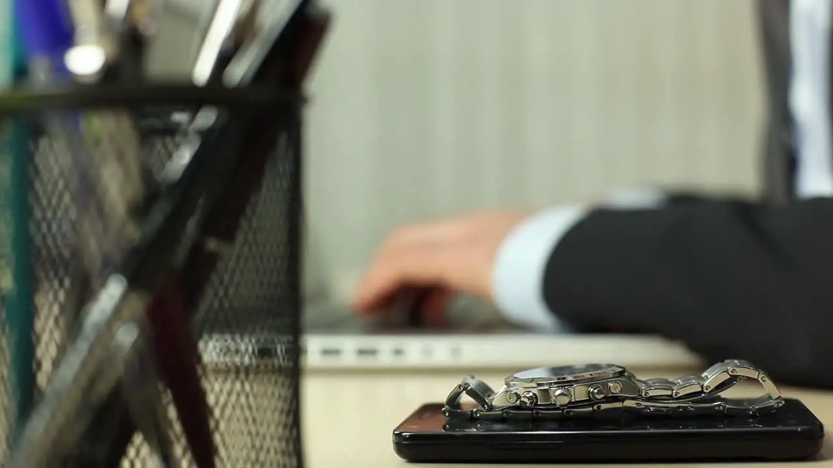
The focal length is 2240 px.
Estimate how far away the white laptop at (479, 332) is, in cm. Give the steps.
Edges: (303, 342), (682, 345)
Real size across the view ≈ 14.2 cm
Apparent size = √((682 - 303)² + (345 - 342)²) = 379 px
Depth = focal length × real size / apparent size = 2240 × 14.2 / 379 = 83.9 cm
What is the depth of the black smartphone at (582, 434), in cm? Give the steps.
Edges: (392, 434), (823, 429)
Real size across the view ≈ 12.7 cm
Apparent size = √((823 - 392)² + (434 - 429)²) = 431 px
Depth = focal length × real size / apparent size = 2240 × 12.7 / 431 = 66.0 cm
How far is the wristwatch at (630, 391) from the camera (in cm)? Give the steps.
Edges: (448, 395), (778, 389)
Real size across the view ≈ 9.9 cm
Apparent size = √((778 - 448)² + (395 - 389)²) = 330 px
Depth = focal length × real size / apparent size = 2240 × 9.9 / 330 = 67.2 cm
